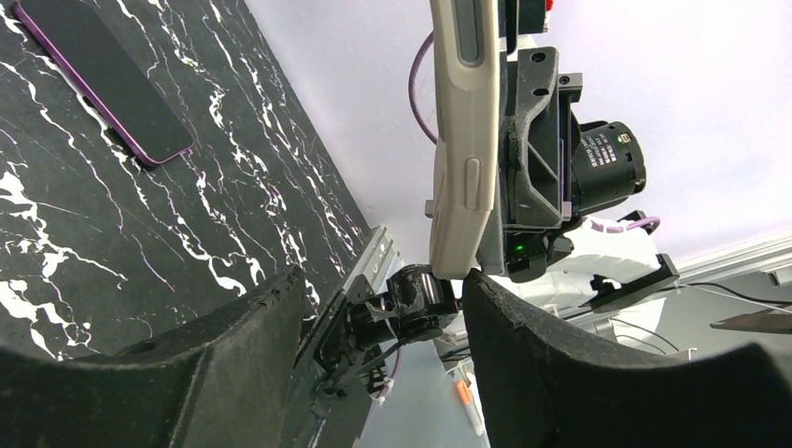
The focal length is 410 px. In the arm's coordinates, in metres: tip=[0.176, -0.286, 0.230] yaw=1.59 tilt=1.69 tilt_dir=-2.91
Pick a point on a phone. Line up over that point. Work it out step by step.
Phone: pixel (64, 23)
Spot straight below the gripper: (31, 420)
Offset right in the picture ≈ -0.165 m (measured in the arm's xy plane; from this camera angle, the point appears right of the landing spot)
Offset up in the picture ≈ 0.243 m
Picture right, in the arm's axes = (cos(yaw), sin(yaw)) = (cos(1.59), sin(1.59)) = (-0.019, 1.000)
Picture up, in the arm's axes = (-sin(yaw), cos(yaw)) = (-1.000, -0.019)
Move = offset right × picture right + offset up × picture up = -0.165 × (-0.019, 1.000) + 0.243 × (-1.000, -0.019) = (-0.240, -0.170) m
Goal = tip + move = (0.176, -0.286) + (-0.240, -0.170) = (-0.064, -0.456) m
Distance to move = √((-0.240)² + (-0.170)²) = 0.294 m
Lined up already (within 0.02 m)? 0.294 ≥ 0.02, so no
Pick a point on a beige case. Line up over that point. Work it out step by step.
Beige case: pixel (466, 79)
Spot straight below the gripper: (31, 420)
Offset right in the picture ≈ -0.060 m (measured in the arm's xy plane; from this camera angle, the point appears right of the landing spot)
Offset up in the picture ≈ -0.026 m (measured in the arm's xy plane; from this camera angle, the point appears above the landing spot)
Picture right, in the arm's axes = (cos(yaw), sin(yaw)) = (cos(1.59), sin(1.59)) = (-0.019, 1.000)
Picture up, in the arm's axes = (-sin(yaw), cos(yaw)) = (-1.000, -0.019)
Move = offset right × picture right + offset up × picture up = -0.060 × (-0.019, 1.000) + (-0.026) × (-1.000, -0.019) = (0.027, -0.060) m
Goal = tip + move = (0.176, -0.286) + (0.027, -0.060) = (0.203, -0.346) m
Distance to move = √(0.027² + (-0.060)²) = 0.066 m
Lined up already (within 0.02 m)? 0.066 ≥ 0.02, so no
